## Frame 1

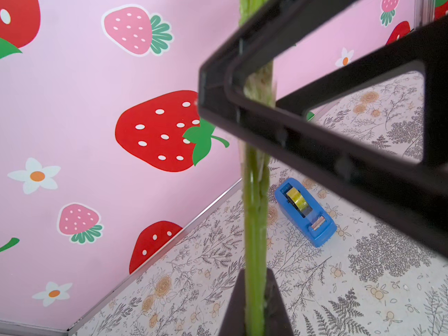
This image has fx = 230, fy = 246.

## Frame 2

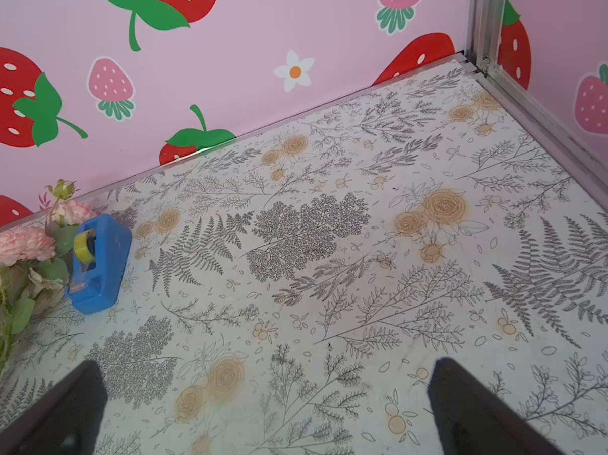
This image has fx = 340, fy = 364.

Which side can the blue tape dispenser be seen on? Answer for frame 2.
left
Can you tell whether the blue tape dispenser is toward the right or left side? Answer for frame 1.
right
